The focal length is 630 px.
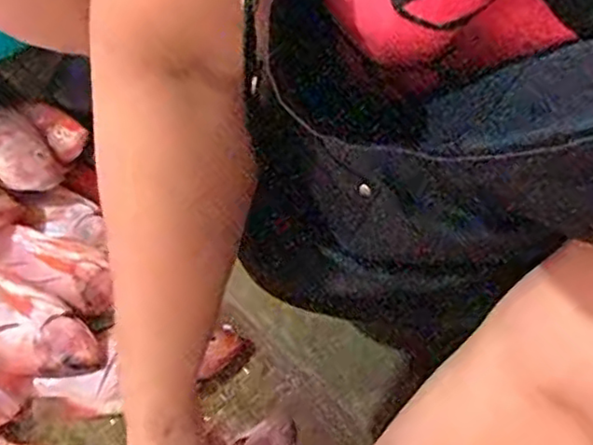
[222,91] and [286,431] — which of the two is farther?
[286,431]

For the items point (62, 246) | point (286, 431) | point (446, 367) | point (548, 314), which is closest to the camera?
point (548, 314)

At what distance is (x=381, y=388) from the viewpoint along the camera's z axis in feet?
1.905

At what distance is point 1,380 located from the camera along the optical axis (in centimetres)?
57.2

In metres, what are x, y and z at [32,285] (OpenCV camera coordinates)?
(-0.250, 0.059, 0.582)

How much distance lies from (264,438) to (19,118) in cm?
37.6

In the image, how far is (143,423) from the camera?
33.9 cm

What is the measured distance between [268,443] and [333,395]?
13.5 cm

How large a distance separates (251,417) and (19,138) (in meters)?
0.339

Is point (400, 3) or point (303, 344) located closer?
point (400, 3)

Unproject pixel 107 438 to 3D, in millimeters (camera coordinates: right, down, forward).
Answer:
(-178, 203, 582)

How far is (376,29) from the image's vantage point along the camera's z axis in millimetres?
165

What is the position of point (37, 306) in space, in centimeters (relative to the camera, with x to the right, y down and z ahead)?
(-24.0, 7.8, 56.9)

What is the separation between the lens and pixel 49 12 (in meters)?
0.291

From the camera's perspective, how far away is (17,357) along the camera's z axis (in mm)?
558

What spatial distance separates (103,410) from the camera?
57.2 cm

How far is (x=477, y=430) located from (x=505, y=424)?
18 mm

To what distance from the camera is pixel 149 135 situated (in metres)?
0.294

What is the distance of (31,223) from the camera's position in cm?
59.4

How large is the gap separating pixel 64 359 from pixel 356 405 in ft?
0.876

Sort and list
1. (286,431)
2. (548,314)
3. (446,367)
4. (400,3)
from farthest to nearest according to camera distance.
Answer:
(286,431) → (446,367) → (548,314) → (400,3)

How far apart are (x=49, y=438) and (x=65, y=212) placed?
8.44 inches

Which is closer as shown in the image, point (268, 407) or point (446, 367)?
point (446, 367)
